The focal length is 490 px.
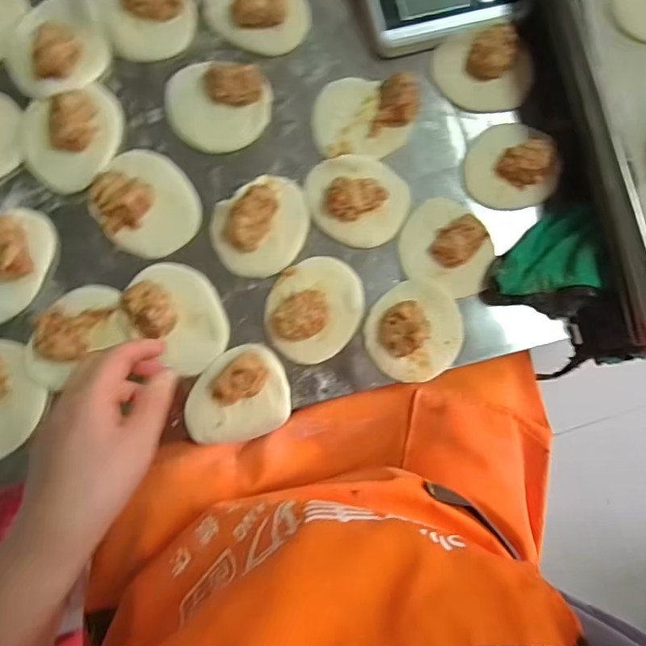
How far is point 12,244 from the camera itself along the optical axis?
437 millimetres

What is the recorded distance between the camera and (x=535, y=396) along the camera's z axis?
1.731 ft

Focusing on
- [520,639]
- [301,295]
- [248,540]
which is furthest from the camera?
[301,295]

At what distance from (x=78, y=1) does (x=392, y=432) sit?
1.638 ft

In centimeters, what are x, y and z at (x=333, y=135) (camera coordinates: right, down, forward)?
(1.2, -17.6, 44.9)

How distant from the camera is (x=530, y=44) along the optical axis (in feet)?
1.50

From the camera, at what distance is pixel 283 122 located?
0.46m

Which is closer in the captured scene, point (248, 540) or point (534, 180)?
point (248, 540)

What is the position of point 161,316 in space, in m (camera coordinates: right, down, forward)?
(-0.133, -0.006, 0.425)

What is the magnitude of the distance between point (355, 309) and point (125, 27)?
32.8cm

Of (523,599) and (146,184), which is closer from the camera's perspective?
(523,599)

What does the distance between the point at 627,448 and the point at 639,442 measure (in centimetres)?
3.5

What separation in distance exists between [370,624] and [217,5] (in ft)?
1.66

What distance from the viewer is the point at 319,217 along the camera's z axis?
452 millimetres

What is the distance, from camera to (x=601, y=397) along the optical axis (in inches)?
52.25

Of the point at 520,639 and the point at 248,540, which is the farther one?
the point at 248,540

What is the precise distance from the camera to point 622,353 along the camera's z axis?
43.0 centimetres

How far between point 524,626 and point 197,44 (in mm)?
525

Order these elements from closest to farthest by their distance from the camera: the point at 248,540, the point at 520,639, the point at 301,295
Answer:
the point at 520,639, the point at 248,540, the point at 301,295

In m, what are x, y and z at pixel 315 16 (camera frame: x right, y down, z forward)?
(-0.006, -0.301, 0.468)

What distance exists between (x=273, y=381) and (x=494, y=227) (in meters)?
0.58

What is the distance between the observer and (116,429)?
33.3 centimetres

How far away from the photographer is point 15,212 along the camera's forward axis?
0.45 metres
